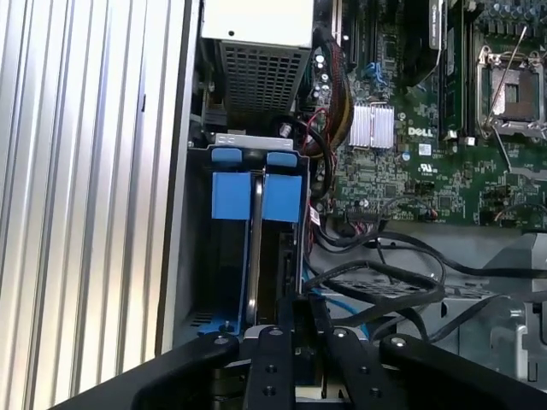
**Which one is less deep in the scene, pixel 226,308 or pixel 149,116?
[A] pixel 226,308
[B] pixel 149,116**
A

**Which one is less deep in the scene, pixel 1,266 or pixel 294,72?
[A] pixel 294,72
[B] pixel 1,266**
A

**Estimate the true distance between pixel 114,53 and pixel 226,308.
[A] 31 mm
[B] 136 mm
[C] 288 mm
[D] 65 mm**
C

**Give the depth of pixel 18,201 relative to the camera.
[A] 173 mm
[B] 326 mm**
B

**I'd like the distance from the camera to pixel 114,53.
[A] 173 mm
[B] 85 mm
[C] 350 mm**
C

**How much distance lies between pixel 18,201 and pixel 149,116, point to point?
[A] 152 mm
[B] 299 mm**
A

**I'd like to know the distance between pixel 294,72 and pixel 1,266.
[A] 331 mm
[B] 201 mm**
A

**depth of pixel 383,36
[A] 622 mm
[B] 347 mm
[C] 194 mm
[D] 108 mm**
B

